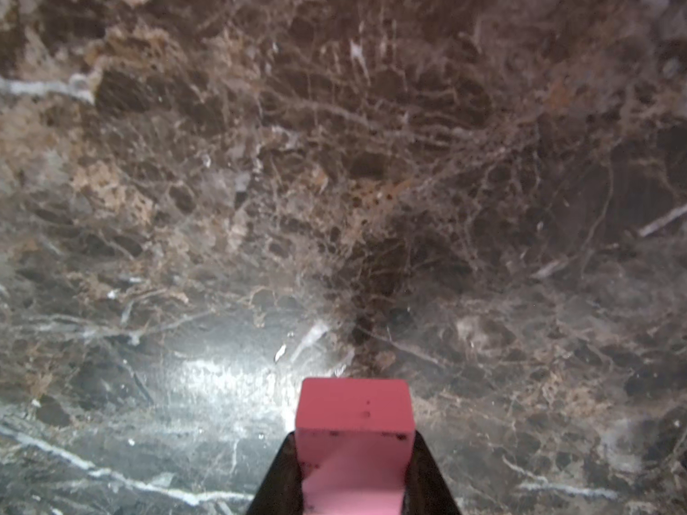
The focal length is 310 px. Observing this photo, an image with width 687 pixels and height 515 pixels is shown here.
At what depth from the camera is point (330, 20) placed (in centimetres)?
10.3

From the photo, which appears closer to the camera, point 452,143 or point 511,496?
point 452,143

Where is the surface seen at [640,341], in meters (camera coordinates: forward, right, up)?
(0.123, 0.123, -0.033)

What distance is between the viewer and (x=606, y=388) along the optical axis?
0.129m

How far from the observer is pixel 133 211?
4.75 inches

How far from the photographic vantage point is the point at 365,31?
10.3 cm

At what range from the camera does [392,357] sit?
0.425 feet

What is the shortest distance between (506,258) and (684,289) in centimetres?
7.2

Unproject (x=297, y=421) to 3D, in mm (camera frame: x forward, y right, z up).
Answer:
(75, -11, -38)

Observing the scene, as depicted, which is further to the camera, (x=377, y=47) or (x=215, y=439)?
(x=215, y=439)

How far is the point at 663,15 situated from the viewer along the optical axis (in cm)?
9.8

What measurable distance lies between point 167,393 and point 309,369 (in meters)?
0.068

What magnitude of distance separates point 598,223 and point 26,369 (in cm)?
24.9

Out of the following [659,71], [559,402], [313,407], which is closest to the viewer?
[313,407]

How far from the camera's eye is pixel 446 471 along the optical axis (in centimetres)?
14.3

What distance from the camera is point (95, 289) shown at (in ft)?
0.424

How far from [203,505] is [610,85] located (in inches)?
9.56

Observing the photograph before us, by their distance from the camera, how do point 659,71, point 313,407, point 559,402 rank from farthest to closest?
point 559,402 → point 659,71 → point 313,407

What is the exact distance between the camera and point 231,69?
108mm

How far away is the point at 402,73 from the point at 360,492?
12.0 cm

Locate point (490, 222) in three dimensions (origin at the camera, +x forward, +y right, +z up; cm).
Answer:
(11.5, 5.6, 1.2)

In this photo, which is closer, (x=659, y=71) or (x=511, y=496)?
(x=659, y=71)
